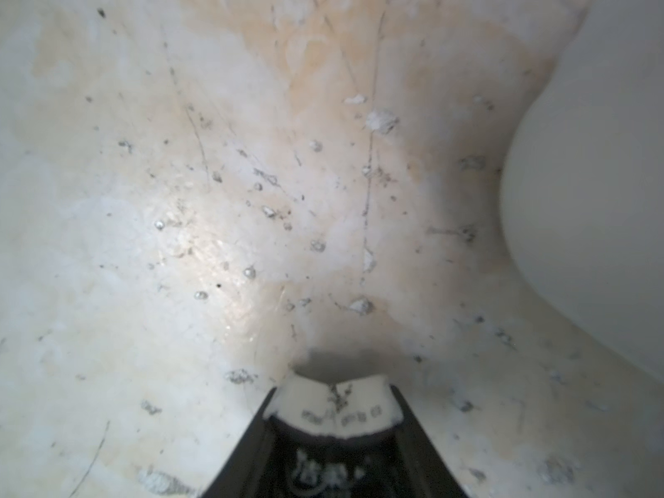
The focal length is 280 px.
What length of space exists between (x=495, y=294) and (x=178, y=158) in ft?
0.38

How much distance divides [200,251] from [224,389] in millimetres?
48

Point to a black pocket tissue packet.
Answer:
(333, 411)

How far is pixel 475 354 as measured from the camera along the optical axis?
105mm

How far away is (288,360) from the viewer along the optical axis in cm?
10.0

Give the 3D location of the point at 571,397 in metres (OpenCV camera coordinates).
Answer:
(0.091, 0.053, 0.111)

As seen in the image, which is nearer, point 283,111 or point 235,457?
point 235,457

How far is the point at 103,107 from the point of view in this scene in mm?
83

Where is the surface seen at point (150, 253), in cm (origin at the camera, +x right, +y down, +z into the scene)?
(-6.1, 0.1, 9.1)

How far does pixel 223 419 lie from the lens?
10.2 centimetres

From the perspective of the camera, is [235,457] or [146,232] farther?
[146,232]

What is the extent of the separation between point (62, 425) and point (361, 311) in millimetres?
116

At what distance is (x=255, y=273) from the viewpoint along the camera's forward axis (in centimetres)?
9.4

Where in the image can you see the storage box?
(626, 172)

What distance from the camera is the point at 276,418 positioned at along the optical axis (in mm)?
76

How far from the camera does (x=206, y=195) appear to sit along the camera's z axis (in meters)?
0.09

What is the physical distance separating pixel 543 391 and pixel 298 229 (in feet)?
0.36

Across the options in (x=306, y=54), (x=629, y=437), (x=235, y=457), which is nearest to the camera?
(x=235, y=457)

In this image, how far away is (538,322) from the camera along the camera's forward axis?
105mm
